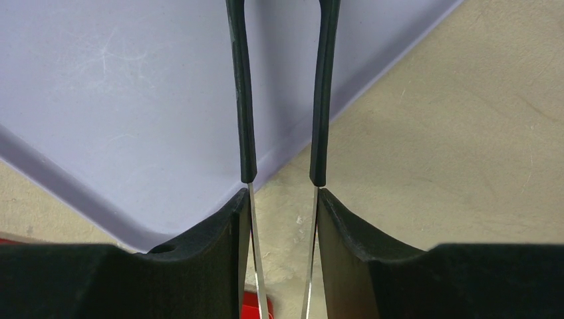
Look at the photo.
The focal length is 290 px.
Okay, the spot at pixel 160,32 versus the spot at pixel 273,212: which one's closer to the camera?
The spot at pixel 160,32.

What is the depth value of the spot at pixel 281,296?
Roughly 8.4 in.

Distance of the spot at pixel 297,85 from the lens?
Roughly 6.5 in.

Please report the distance between the lens and the spot at pixel 358,249.
Roughly 2.8 in.

Which is closer: the spot at pixel 140,18, the spot at pixel 533,63?
The spot at pixel 140,18.

how far is it the spot at pixel 160,32 to the spot at pixel 281,296
Roughly 7.4 in.

